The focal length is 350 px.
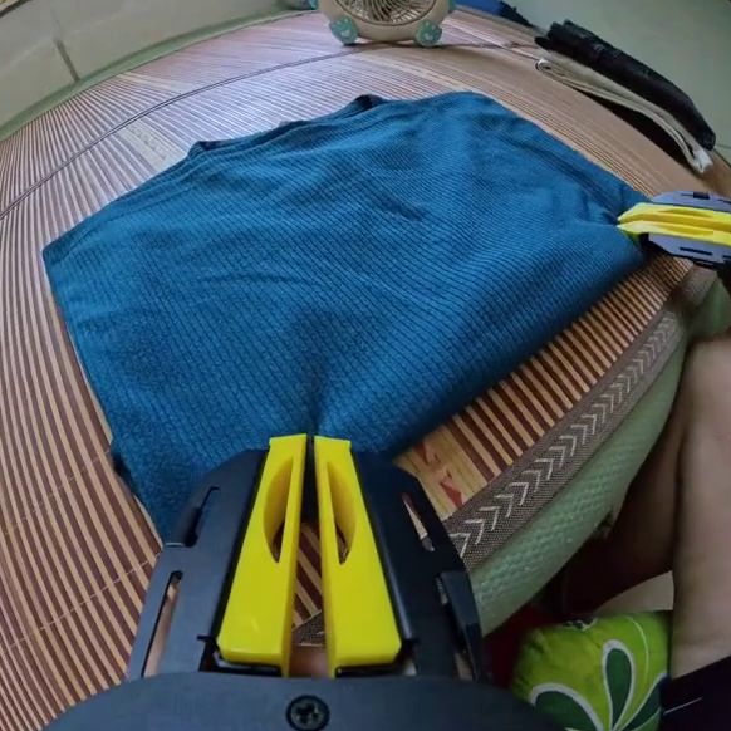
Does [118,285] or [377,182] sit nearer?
[118,285]

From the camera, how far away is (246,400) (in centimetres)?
25.3

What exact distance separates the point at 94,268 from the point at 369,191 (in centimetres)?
31.1

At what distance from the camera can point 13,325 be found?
1.003 feet

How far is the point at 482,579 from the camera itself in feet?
0.817

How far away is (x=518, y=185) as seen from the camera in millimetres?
429

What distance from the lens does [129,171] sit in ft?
1.468

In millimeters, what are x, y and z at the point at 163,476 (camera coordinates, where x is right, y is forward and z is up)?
(-135, 202, -71)

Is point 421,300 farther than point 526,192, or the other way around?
point 526,192

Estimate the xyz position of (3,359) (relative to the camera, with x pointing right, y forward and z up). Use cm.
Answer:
(-43.1, 28.3, 3.5)

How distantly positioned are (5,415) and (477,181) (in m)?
0.627

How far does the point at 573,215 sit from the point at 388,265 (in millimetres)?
254

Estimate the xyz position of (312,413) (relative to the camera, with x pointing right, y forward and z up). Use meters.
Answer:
(-0.038, 0.253, -0.035)

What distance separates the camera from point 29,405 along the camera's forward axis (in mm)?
258

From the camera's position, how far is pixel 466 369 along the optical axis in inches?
10.84

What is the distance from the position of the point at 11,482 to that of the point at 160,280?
25.8cm

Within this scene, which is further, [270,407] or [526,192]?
[526,192]

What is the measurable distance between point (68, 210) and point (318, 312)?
19.01 inches

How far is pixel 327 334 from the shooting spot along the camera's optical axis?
11.46 inches

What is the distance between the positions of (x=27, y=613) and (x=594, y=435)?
563mm

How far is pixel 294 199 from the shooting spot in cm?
37.8
